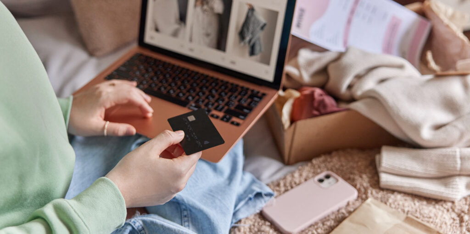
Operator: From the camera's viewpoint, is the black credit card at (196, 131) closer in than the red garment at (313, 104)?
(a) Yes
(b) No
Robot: (a) Yes
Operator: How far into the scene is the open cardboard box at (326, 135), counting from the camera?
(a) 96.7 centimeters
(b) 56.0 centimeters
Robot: (a) 96.7 centimeters
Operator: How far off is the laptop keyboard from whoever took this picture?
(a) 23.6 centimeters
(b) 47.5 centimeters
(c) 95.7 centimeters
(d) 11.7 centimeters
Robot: (c) 95.7 centimeters
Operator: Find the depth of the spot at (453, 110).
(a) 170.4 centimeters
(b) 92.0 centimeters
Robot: (b) 92.0 centimeters
